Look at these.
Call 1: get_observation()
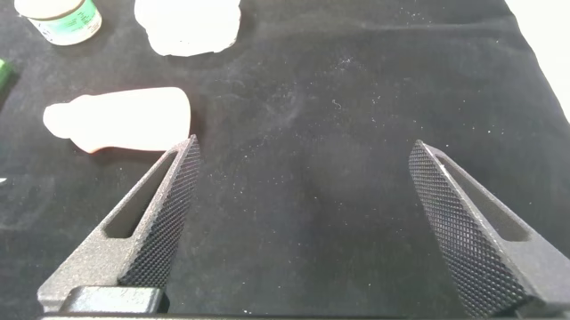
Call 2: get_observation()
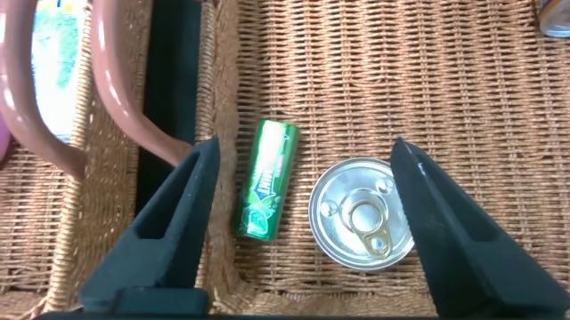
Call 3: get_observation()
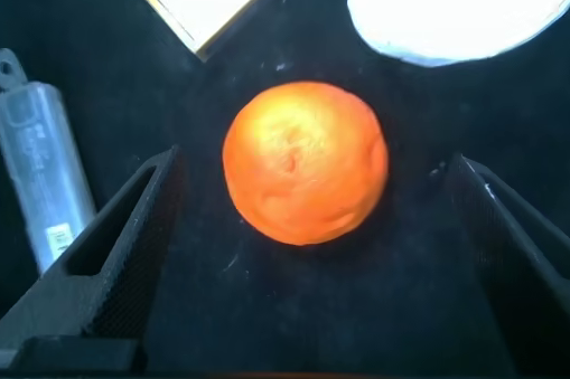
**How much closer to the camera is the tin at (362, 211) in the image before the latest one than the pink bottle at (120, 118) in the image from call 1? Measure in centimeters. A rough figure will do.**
6 centimetres

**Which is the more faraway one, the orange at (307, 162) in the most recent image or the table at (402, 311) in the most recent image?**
The table

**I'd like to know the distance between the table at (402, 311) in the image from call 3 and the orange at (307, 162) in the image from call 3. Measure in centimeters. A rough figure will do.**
11 centimetres

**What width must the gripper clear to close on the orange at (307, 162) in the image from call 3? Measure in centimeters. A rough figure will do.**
7 centimetres

